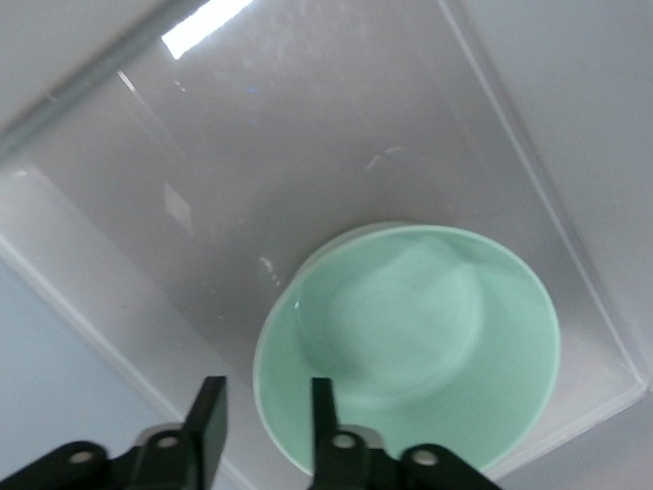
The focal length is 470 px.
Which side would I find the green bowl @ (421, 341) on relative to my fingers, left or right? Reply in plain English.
Looks like right.

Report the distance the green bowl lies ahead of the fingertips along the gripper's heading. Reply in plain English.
About 6.6 centimetres along the axis.

